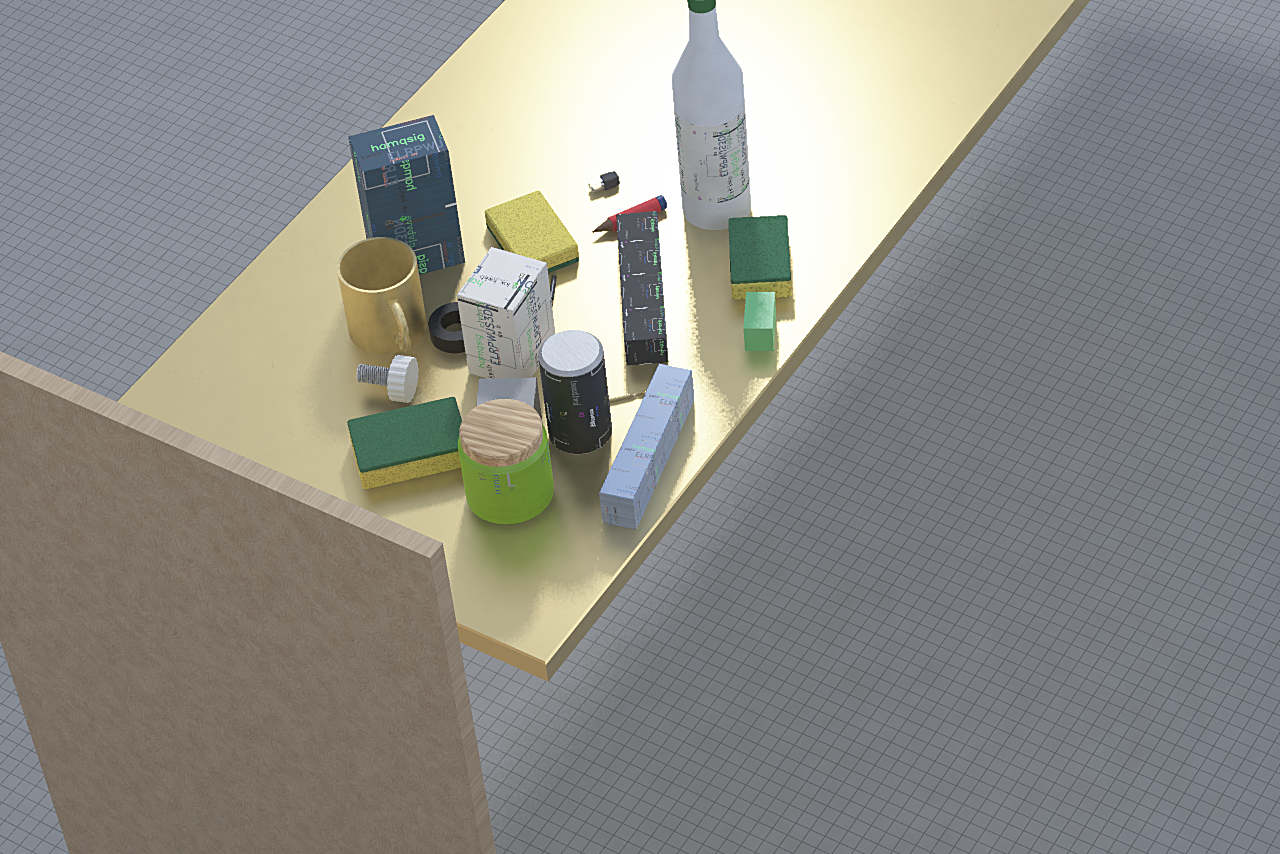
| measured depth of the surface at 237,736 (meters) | 3.4 |
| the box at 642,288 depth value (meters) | 3.5 |
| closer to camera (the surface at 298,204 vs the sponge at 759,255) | sponge at 759,255 |
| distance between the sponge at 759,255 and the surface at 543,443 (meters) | 0.4 |
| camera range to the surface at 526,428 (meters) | 3.3 |
